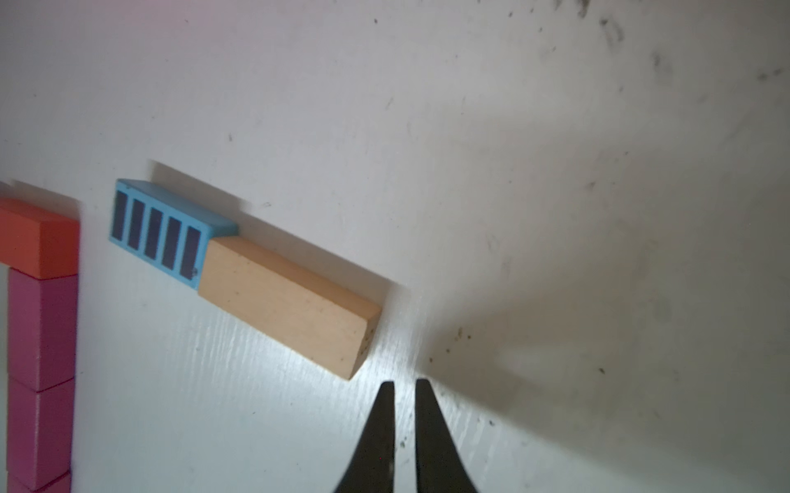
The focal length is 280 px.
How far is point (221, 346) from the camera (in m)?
0.134
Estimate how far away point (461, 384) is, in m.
0.109
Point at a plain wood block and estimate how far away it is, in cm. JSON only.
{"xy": [290, 305], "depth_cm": 10.6}
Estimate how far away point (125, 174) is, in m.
0.140
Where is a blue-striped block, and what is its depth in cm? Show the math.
Location: (158, 232)
Endpoints: (147, 261), (182, 198)
Size in pixels = √((182 − 147)² + (261 − 198)²) = 72 px
Real size ≈ 3.0 cm
Depth = focal length × real size ÷ size in pixels = 280 × 3.0 ÷ 72 = 11.7 cm
